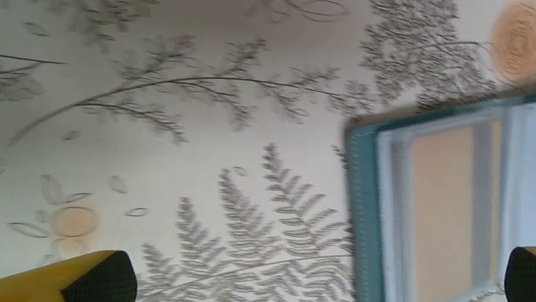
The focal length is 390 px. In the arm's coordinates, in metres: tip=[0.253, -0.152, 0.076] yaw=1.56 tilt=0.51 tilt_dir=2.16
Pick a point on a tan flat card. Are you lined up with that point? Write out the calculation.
Tan flat card: pixel (441, 215)
Where the gripper would land: (250, 189)
Error right in the image ~ 0.088 m
Error up in the image ~ -0.024 m
Image right, in the arm's axes = (cos(yaw), sin(yaw)) = (cos(1.56), sin(1.56)) = (0.011, 1.000)
Image up, in the arm's axes = (-sin(yaw), cos(yaw)) = (-1.000, 0.011)
Move = error right * image right + error up * image up = 0.088 * (0.011, 1.000) + (-0.024) * (-1.000, 0.011) = (0.025, 0.088) m
New position = tip + move = (0.253, -0.152) + (0.025, 0.088) = (0.278, -0.064) m
Length of the move = sqrt(0.025**2 + 0.088**2) = 0.091 m
Lined up (within 0.02 m)? 0.091 >= 0.02, so no
